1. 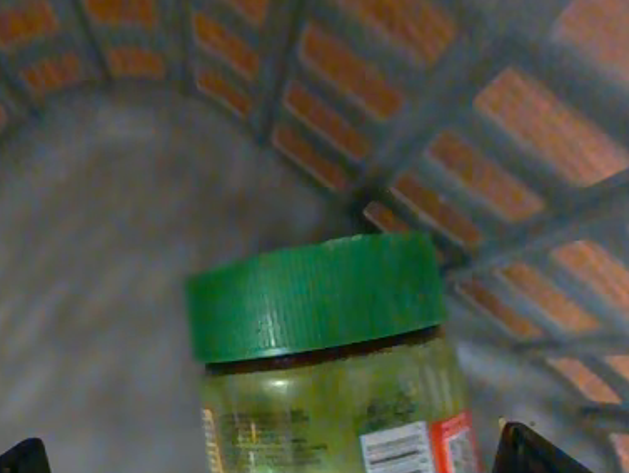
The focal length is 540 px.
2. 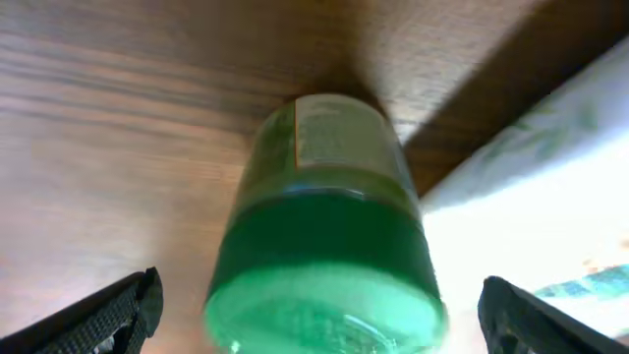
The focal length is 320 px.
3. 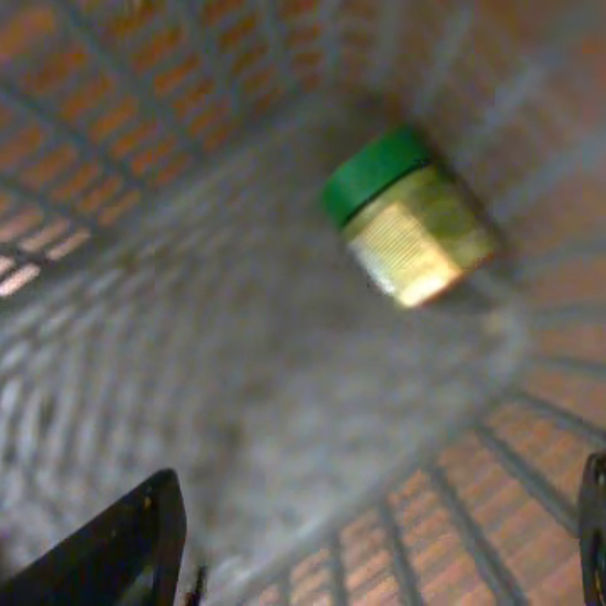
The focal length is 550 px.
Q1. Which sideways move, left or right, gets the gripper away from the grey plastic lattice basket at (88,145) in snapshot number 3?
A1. right

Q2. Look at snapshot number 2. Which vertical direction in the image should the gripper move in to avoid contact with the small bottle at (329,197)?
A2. down

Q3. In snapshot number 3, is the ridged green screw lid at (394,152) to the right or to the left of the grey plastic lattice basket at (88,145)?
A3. right

